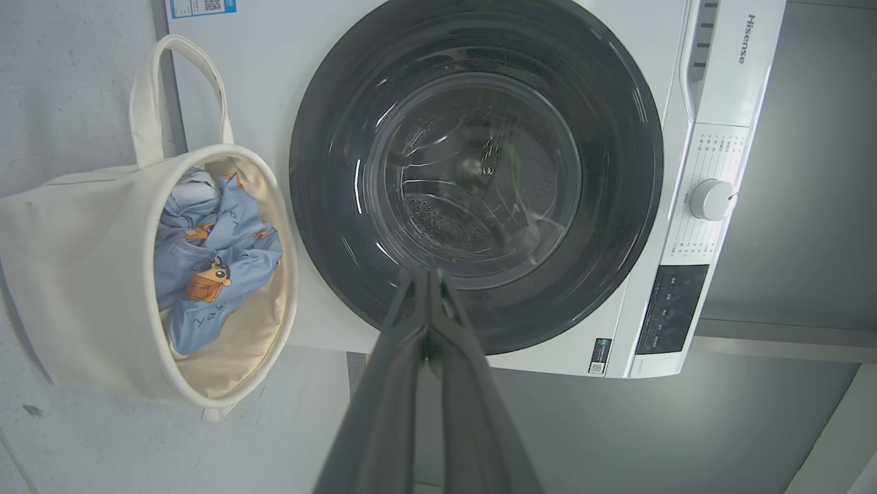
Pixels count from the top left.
Query: Estimate the width of the round white dial: is it above 0.03 metres?
Result: yep
Query: Given the round white dial, is the handle left or right of it in the image?
Result: left
Query: Seen from the wrist camera, is moving the washing machine located at [501, 141] toward the handle a move to the right or to the left?
Result: left
Query: How does the handle compare with the washing machine located at [501, 141] in distance from the camera? Answer closer or farther.
Result: closer
Query: Ignoring left and right, is the handle up or down from the round white dial in the picture?
Result: up
